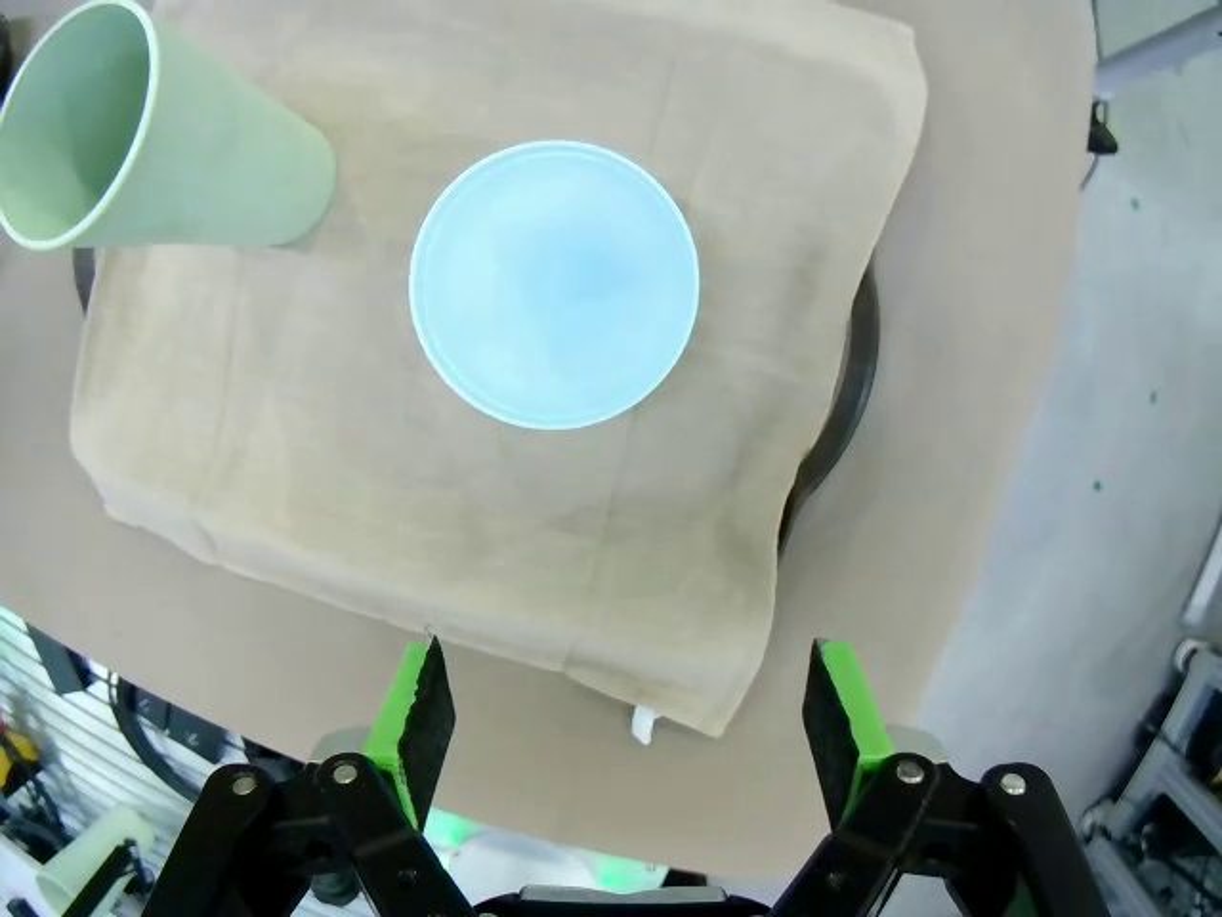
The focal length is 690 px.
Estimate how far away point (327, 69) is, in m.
0.283
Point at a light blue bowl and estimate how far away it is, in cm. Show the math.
Position in the image: (554, 277)
Edge pixels: (409, 285), (697, 285)
Apparent size = 697 − 409 = 288 px
Physical size ≈ 11.2 cm
Depth = focal length × physical size / apparent size = 690 × 11.2 / 288 = 26.8 cm
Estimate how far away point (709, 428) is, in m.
0.316
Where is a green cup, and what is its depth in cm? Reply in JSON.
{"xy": [138, 142], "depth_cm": 14.8}
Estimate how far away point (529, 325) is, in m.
0.264
